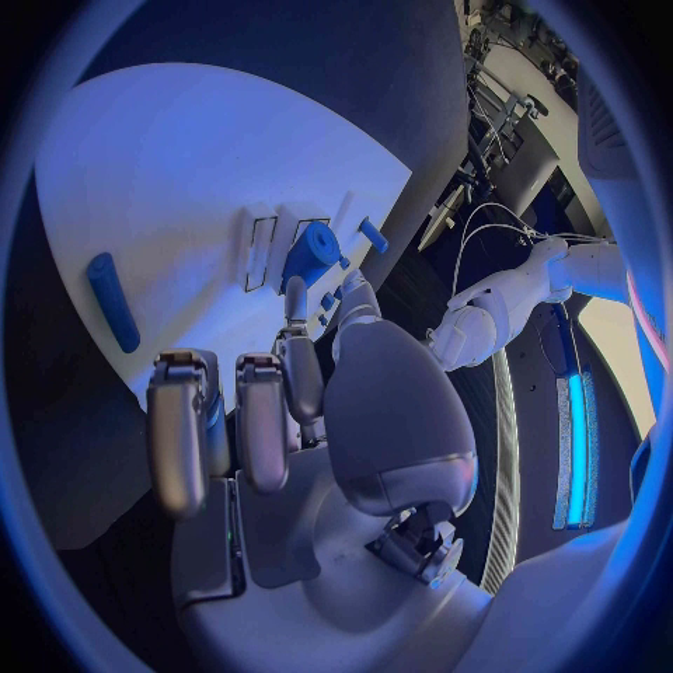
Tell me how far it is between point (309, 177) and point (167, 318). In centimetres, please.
14.0 centimeters.
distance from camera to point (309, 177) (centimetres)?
13.0 centimeters.
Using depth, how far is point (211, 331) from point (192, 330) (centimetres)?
2.2 centimeters.
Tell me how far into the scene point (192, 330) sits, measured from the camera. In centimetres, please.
13.8 centimeters.
